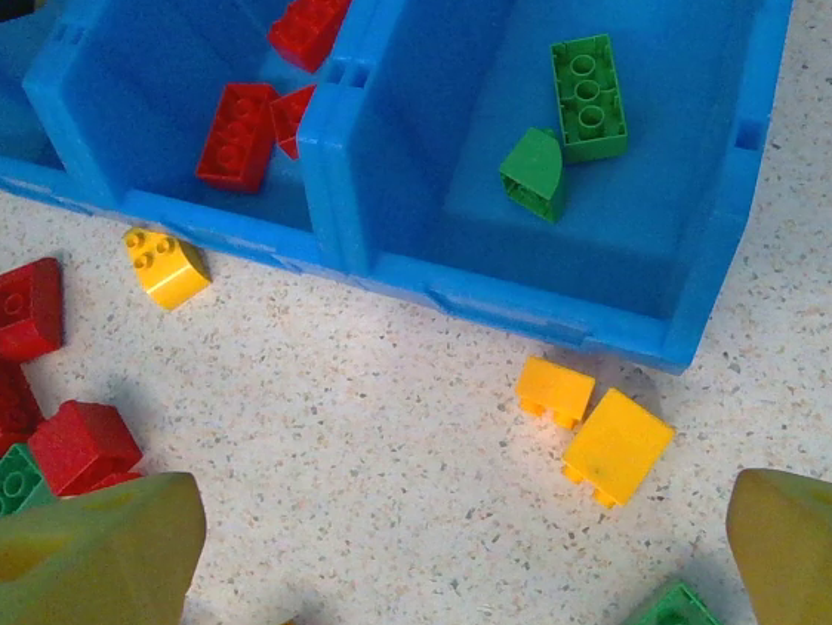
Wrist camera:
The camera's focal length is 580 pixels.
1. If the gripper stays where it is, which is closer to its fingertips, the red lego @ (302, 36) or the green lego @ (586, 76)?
The green lego.
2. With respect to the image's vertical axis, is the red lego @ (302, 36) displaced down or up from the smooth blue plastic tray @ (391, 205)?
Up.
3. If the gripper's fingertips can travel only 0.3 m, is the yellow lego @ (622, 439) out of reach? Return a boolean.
False
